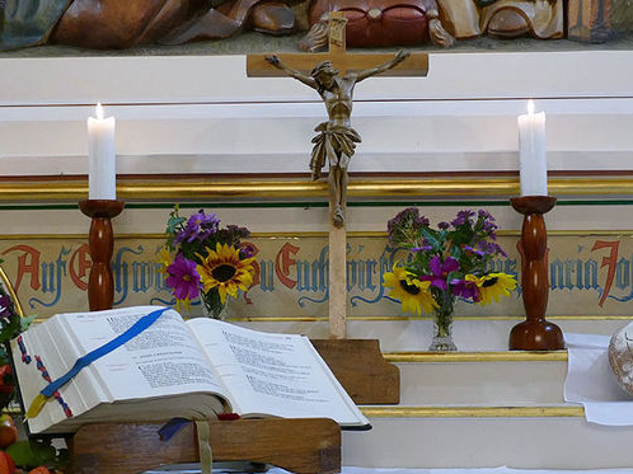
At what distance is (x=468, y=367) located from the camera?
2062 millimetres

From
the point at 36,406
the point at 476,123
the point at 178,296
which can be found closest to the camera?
the point at 36,406

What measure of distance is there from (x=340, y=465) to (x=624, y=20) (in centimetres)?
167

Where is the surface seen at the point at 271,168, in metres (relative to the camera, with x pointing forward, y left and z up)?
(2.45, 0.10, 0.15)

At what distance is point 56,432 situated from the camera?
1.49 m

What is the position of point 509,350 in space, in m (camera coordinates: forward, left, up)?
(2.38, -0.41, -0.24)

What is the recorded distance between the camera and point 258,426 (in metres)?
1.47

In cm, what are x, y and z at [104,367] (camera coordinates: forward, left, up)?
(146, 28, -17)

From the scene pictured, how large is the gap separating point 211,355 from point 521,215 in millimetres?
1075

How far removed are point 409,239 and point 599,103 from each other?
0.60 metres

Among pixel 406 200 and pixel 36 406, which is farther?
pixel 406 200

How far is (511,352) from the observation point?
212 centimetres

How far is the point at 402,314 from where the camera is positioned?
242cm

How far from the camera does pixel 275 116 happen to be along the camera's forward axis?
8.43 ft

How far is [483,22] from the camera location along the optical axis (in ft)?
8.99

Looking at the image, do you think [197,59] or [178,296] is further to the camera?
[197,59]

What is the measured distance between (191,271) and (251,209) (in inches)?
14.9

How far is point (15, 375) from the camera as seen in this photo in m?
1.63

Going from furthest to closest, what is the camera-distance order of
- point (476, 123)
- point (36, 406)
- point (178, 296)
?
point (476, 123) > point (178, 296) > point (36, 406)

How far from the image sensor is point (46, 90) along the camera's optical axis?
263 centimetres

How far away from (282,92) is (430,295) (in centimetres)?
67

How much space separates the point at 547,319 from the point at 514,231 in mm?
209

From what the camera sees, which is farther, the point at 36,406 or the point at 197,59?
the point at 197,59
